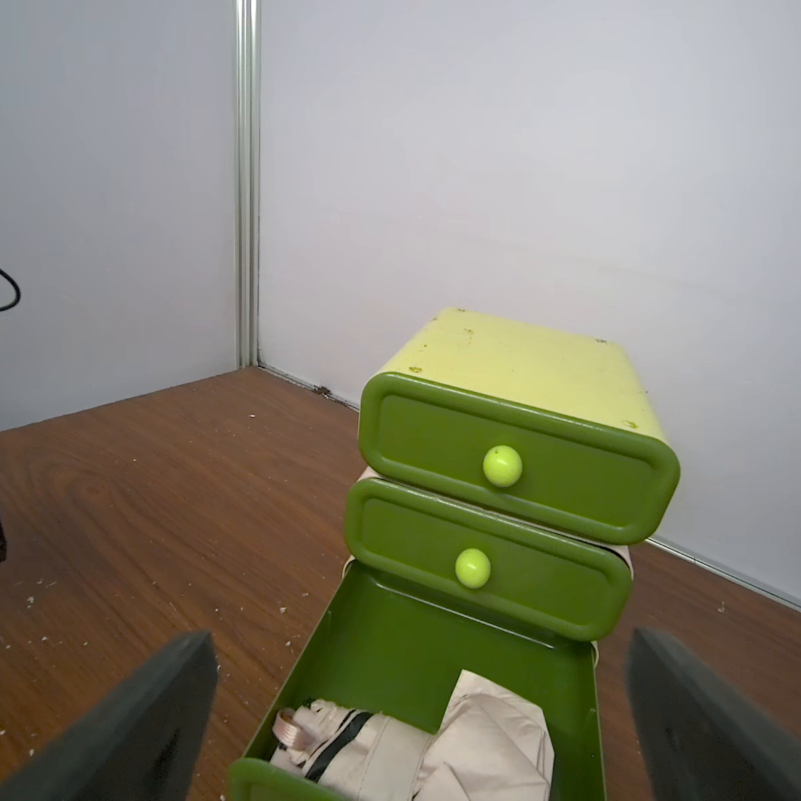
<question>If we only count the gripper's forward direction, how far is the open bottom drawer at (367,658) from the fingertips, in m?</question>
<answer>0.177 metres</answer>
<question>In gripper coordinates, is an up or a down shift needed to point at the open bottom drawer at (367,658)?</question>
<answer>down</answer>
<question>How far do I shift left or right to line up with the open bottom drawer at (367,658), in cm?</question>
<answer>left by 2.2 centimetres</answer>
